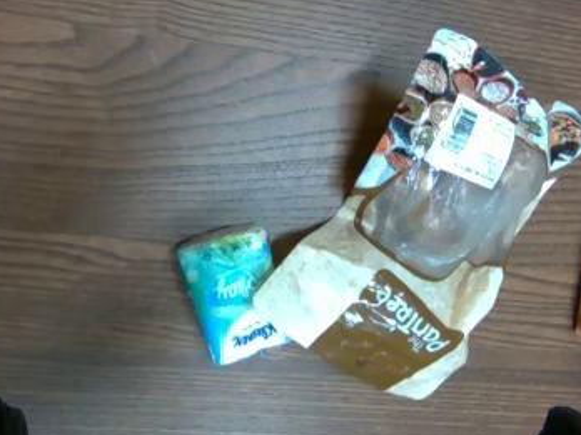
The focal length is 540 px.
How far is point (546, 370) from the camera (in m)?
0.389
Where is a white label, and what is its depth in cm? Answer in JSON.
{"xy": [468, 152], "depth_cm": 29.5}
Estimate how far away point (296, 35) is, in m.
0.333
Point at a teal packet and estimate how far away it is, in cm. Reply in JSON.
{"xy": [227, 262], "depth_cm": 31.0}
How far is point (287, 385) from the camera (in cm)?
35.6
